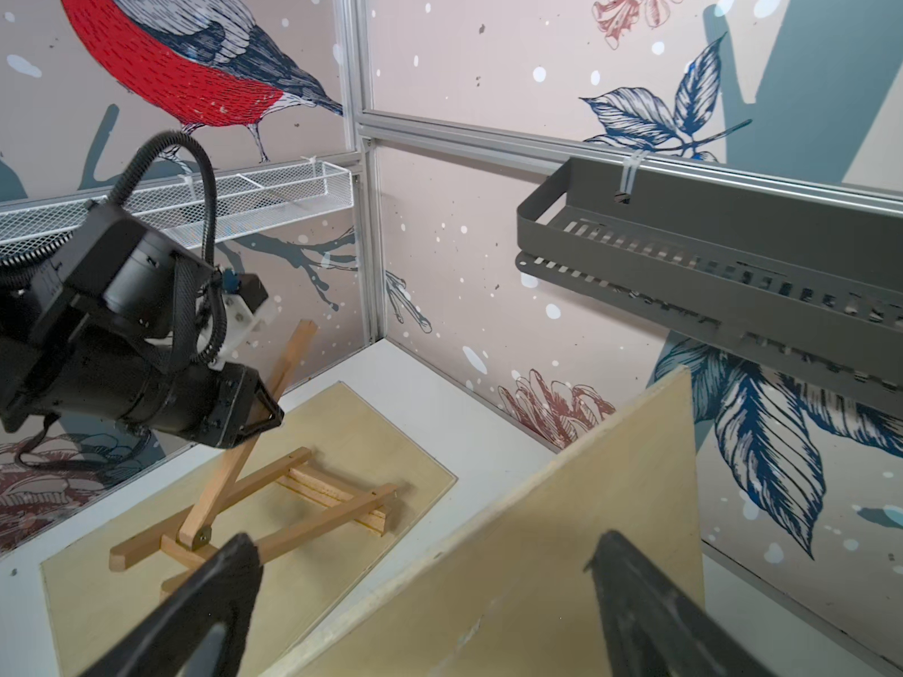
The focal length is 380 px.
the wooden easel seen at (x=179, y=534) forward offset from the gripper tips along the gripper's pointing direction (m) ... 0.16
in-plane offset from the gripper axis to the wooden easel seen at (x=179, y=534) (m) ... 0.22 left / 0.21 down
